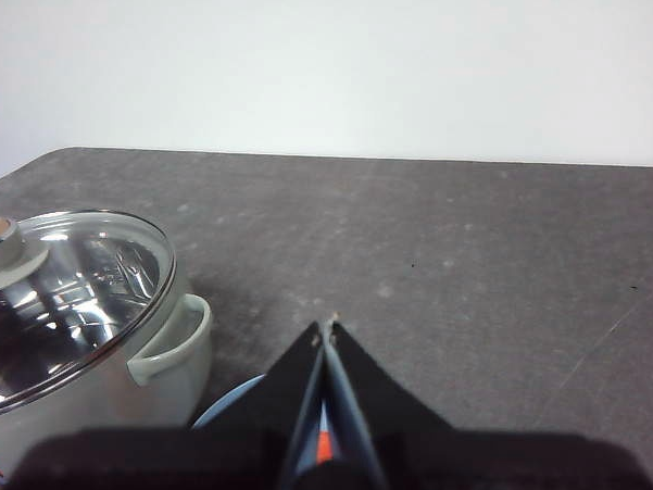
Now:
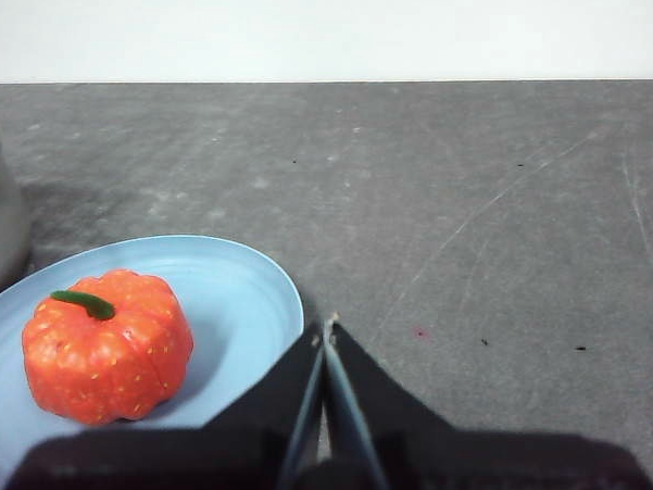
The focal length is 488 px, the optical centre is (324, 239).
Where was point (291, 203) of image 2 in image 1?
[415, 319]
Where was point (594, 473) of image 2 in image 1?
on the gripper
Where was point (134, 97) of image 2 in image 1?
[261, 173]
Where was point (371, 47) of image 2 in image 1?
[480, 130]
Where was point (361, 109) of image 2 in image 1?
[471, 198]
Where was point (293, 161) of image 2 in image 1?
[412, 265]
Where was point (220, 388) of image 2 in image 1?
out of view
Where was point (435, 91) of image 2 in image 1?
[544, 178]
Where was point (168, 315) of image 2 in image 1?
hidden
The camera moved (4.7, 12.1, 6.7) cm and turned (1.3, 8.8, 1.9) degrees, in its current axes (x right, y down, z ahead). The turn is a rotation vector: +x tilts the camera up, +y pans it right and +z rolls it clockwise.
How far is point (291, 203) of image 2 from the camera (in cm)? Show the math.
Match in image 1: (415, 319)
Lens distortion: small
Corrected for the turn = (415, 319) rotated by (-1.3, -8.8, -1.9) degrees = (342, 327)
Shift in y = 327 - 203 = 124 px
Pixels from centre = 327 - 239 = 88 px
Depth = (focal length * move down - pixels from centre * move ahead) / shift = (488 * 12.1 - 88 * 6.7) / 124 = (5904.8 - 589.6) / 124 = 5315.2 / 124 = 42.9 cm
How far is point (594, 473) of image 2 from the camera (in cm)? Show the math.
Match in image 1: it moves with the camera, so can't triangulate
Depth ≈ 5.2 cm
